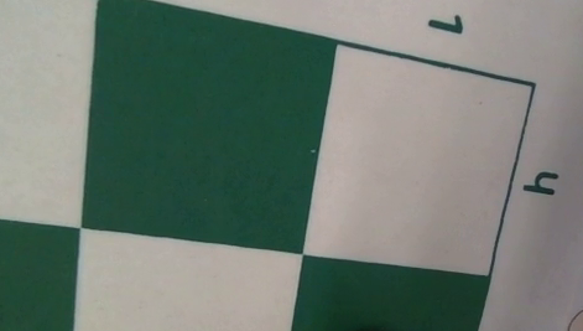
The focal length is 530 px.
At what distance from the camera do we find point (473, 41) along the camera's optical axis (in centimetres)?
9.2

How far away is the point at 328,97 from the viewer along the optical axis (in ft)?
0.301

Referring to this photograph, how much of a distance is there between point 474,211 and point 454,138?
15mm

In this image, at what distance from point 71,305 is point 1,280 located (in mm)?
11

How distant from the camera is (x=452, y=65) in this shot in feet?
0.304

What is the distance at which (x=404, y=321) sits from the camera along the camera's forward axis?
0.327 ft

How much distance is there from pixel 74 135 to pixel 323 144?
0.040 m

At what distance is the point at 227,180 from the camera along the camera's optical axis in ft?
0.304

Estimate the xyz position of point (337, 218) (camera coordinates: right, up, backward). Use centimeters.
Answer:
(0.8, -1.0, -9.5)

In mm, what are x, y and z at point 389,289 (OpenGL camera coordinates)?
(19, -24, -98)

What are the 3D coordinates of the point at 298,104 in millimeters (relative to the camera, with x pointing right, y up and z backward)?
(2, 10, -92)

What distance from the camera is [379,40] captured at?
9.1cm

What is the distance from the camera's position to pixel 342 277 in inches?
3.82

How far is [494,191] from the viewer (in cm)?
9.7

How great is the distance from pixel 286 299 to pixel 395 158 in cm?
3.3

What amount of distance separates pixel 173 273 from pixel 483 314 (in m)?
0.060

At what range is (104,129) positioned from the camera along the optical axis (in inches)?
3.54
